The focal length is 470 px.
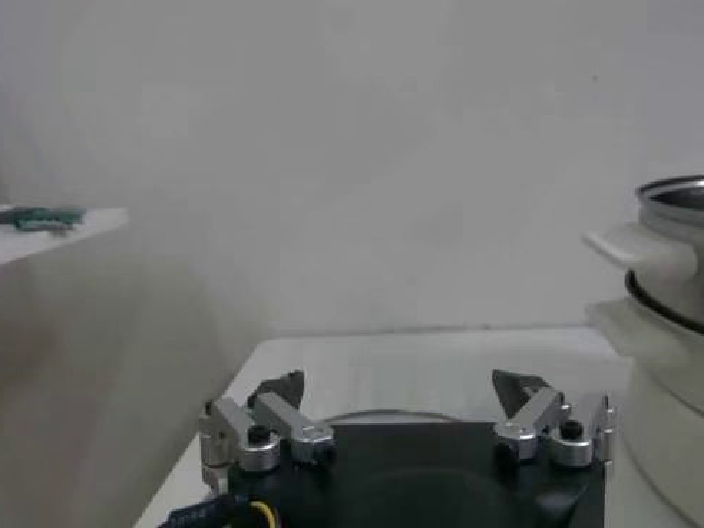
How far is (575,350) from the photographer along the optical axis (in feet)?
1.891

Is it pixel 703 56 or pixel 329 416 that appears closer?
pixel 329 416

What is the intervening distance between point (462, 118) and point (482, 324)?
0.933 feet

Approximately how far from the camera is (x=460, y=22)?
0.566 meters

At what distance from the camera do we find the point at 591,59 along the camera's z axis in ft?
1.835

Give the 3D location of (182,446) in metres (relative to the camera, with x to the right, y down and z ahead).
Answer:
(-0.279, 0.302, 0.785)

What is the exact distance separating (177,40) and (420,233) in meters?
0.399

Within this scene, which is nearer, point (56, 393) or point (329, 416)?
point (329, 416)

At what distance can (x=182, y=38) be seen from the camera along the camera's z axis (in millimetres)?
610

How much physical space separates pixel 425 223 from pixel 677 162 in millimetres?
326

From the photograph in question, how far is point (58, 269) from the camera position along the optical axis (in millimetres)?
720

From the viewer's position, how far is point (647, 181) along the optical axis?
58.9cm

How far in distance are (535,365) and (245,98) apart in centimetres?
49.3

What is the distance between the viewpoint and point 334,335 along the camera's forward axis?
2.290 feet

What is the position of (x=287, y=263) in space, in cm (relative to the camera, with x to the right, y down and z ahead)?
(-9.1, -0.1, 67.8)

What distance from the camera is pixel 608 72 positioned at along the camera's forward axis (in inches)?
22.08

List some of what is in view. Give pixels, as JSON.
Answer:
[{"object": "yellow wire", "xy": [267, 511]}]

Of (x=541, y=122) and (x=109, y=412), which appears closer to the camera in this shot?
(x=541, y=122)
